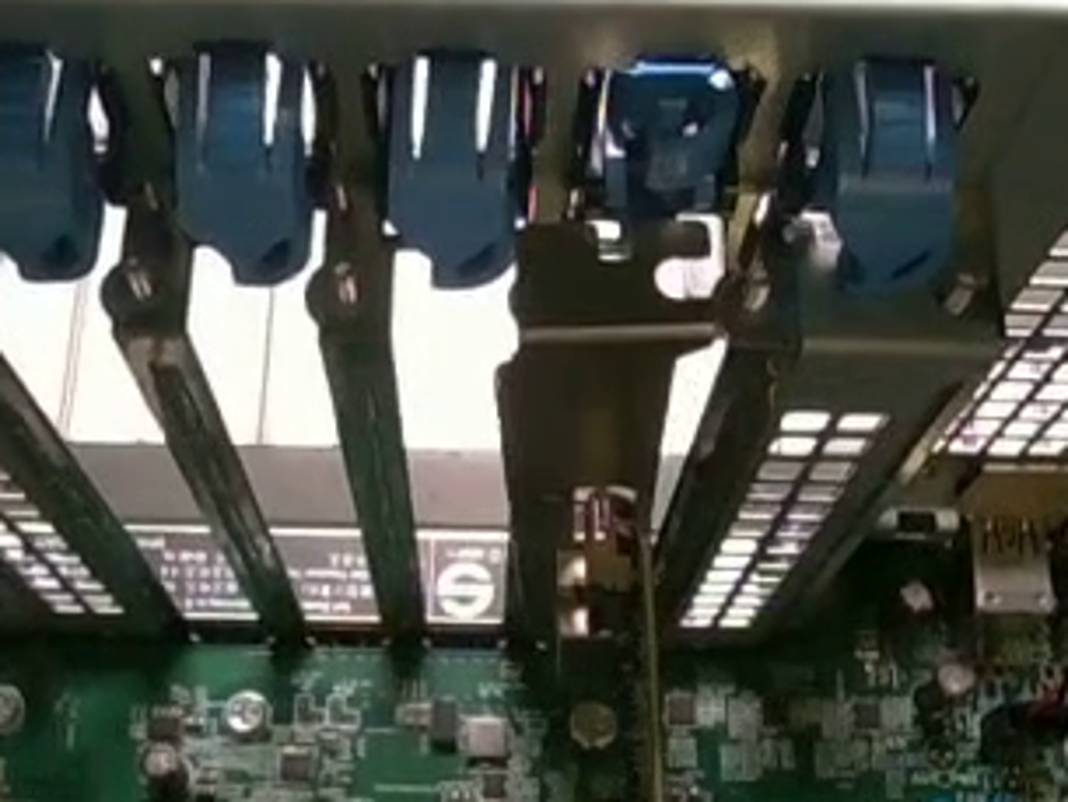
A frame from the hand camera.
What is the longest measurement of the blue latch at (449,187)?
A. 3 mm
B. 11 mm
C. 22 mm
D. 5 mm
C
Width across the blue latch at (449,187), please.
12 mm
